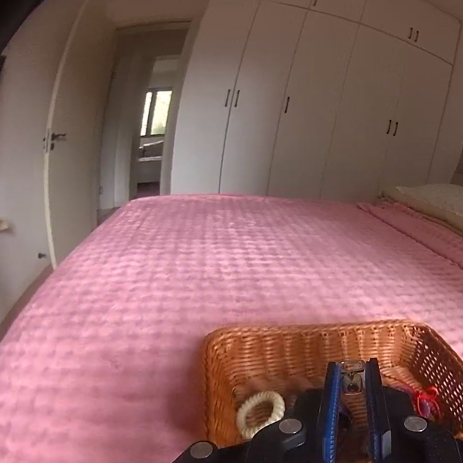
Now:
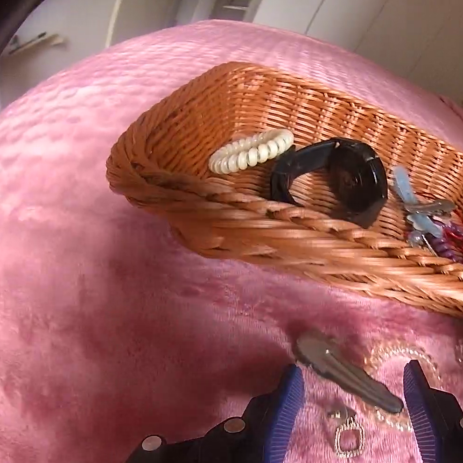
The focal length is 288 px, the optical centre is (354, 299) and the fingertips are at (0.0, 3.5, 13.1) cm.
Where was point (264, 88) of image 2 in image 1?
[236, 346]
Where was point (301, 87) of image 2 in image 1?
[262, 337]
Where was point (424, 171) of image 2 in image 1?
[369, 351]
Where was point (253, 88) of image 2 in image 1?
[229, 349]
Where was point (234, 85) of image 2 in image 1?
[217, 354]
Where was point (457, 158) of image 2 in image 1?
[389, 328]
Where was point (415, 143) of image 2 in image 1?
[355, 337]
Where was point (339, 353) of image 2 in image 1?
out of view
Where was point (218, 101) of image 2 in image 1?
[217, 379]
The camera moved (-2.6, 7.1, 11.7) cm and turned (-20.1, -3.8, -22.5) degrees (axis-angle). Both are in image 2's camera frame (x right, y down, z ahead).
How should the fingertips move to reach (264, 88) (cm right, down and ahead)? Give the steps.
In image 1: (236, 346)
Lens distortion: too large to triangulate
Depth ~ 18.0 cm
Right of the camera ~ -7.3 cm
Down from the camera ~ -17.2 cm
From the fingertips = (right, down, depth) - fingertips = (-7.3, -17.2, 18.0) - (0.0, 3.5, 13.1) = (-7.3, -20.7, 4.9) cm
Between the fingers? no
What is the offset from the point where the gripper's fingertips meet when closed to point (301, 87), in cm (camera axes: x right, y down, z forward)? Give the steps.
In image 1: (262, 337)
Lens distortion: too large to triangulate
Depth ~ 18.6 cm
Right of the camera ~ -4.3 cm
Down from the camera ~ -17.4 cm
From the fingertips = (right, down, depth) - fingertips = (-4.3, -17.4, 18.6) - (0.0, 3.5, 13.1) = (-4.3, -20.9, 5.5) cm
Between the fingers? no
